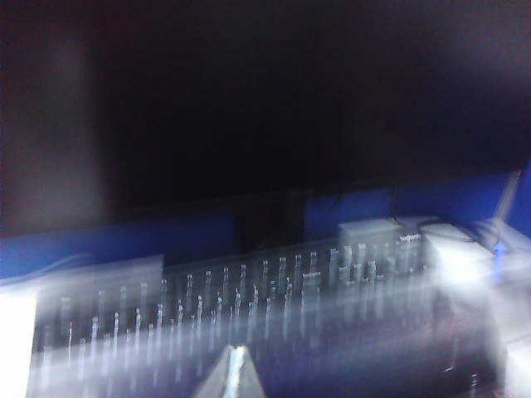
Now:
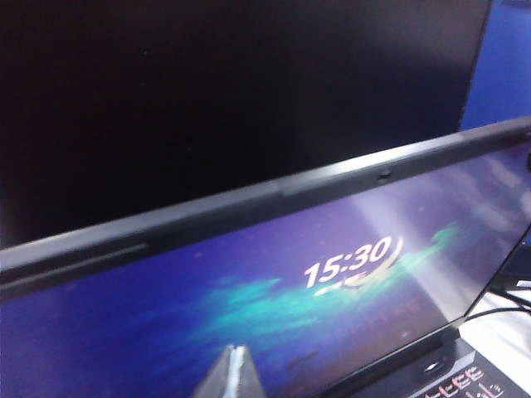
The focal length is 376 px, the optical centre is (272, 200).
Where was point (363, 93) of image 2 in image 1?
[440, 140]
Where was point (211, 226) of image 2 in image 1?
moved
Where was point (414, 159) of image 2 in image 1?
moved
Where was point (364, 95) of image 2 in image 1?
[440, 142]
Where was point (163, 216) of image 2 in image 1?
moved
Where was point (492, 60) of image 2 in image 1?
out of view
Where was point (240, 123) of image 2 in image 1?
[324, 156]
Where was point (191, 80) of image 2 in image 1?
[291, 116]
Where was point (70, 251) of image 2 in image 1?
moved
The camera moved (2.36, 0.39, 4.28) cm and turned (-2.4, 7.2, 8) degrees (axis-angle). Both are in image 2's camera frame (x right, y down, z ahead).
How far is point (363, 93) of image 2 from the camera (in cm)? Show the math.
In image 1: (440, 140)
Lens distortion: small
Corrected for the turn = (440, 140) rotated by (2.4, -7.2, -8) degrees = (377, 108)
Parallax in y = 108 - 93 = 15 px
Pixels from centre = 108 - 200 = -92 px
Depth = (focal length * move down - pixels from centre * move ahead) / parallax = (376 * 0.39 - (-92) * 4.28) / 15 = (146.64 - (-393.76)) / 15 = 540.4 / 15 = 36.0 cm
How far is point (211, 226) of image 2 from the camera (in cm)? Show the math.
In image 1: it moved, so can't triangulate
Depth by eye ~ 12.2 cm
